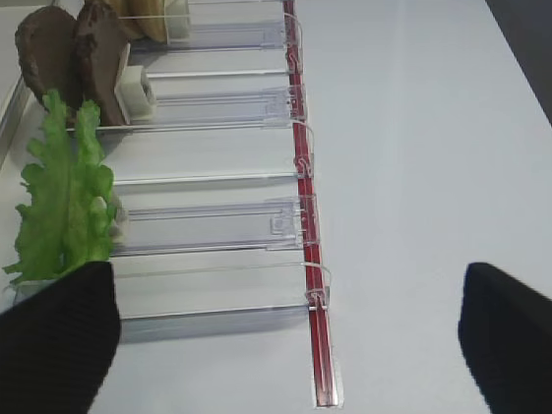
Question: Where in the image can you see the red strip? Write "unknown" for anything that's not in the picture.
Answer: (x=304, y=220)

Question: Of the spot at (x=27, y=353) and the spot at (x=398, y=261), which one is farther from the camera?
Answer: spot at (x=398, y=261)

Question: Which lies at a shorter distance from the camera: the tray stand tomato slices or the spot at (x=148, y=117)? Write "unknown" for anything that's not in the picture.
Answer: unknown

